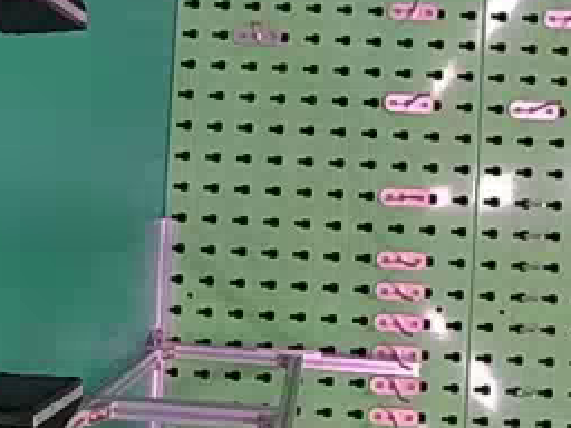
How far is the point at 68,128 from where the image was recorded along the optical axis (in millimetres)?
496

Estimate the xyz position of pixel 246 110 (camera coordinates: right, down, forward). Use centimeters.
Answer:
(-6.2, -16.8, 77.8)

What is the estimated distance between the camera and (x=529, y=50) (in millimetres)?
751

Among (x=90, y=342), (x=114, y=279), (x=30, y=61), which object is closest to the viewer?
(x=30, y=61)

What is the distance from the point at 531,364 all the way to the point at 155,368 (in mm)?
597

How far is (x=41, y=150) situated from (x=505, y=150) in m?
0.646

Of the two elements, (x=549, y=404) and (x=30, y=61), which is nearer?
(x=30, y=61)

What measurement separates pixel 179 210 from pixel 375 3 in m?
0.461

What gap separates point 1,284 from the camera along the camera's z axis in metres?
0.409

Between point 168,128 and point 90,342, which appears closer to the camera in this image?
point 90,342

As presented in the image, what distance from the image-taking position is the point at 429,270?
0.755 m

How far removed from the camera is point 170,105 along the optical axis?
78.7cm

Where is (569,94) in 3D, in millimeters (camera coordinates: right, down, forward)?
(455, -191, 735)

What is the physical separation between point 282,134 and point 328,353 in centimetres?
36.4

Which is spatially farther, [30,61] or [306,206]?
[306,206]

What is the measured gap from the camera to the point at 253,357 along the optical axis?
75.7 centimetres

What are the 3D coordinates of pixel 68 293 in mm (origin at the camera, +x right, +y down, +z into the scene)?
(-225, 82, 515)

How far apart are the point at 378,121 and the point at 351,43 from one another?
13.4cm

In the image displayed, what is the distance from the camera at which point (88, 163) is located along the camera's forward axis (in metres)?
0.541

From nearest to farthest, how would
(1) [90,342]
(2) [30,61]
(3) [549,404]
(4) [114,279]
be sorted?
(2) [30,61]
(1) [90,342]
(4) [114,279]
(3) [549,404]

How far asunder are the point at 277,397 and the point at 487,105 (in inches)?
22.61

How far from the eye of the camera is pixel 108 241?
1.972 ft

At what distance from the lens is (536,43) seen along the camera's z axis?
0.739 meters
